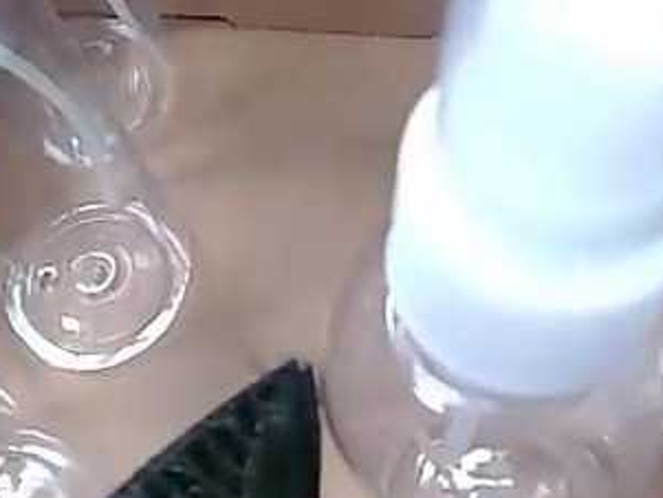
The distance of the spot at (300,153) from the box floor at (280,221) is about 1.6 centimeters.
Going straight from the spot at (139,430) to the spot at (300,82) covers 8.2 centimeters.
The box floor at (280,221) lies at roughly 21.0 centimeters from the camera.
